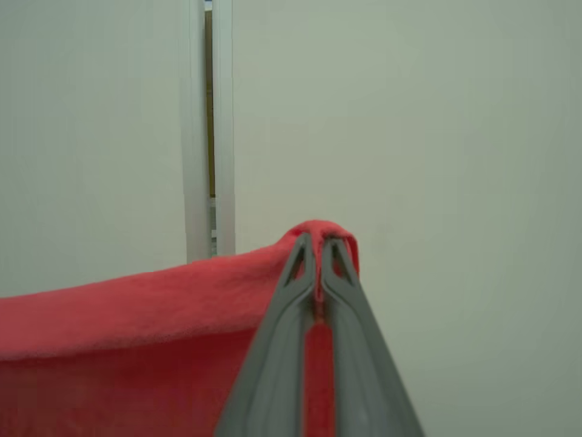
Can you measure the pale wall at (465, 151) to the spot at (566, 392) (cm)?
45.1 cm or so.
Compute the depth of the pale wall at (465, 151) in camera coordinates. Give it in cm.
I'd say 44.2 cm.
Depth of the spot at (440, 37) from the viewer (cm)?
That's 42.6 cm.
